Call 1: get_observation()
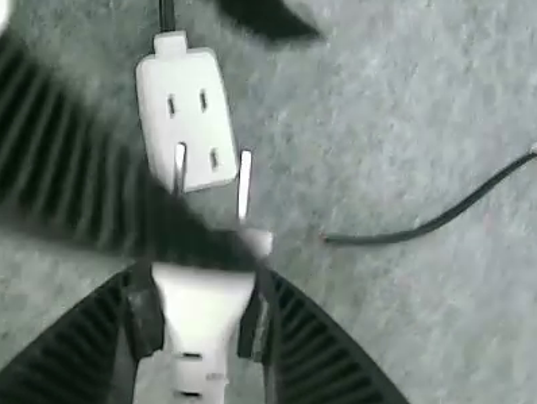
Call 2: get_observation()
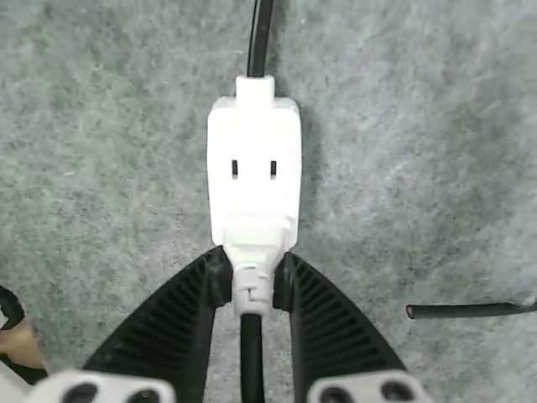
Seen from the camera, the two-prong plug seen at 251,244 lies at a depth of 12.5 centimeters.
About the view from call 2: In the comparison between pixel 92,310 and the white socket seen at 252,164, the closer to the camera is the white socket seen at 252,164.
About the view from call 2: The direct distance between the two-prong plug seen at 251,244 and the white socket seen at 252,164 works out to 2.7 centimeters.
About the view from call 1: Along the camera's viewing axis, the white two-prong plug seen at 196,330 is 12.1 centimeters out.
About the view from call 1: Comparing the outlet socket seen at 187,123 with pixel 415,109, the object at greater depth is pixel 415,109.
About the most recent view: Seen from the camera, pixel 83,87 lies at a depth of 12.8 centimeters.
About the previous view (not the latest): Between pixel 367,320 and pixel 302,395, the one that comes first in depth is pixel 302,395.
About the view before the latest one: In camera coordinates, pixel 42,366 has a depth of 9.5 centimeters.
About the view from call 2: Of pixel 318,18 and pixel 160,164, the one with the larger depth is pixel 160,164.
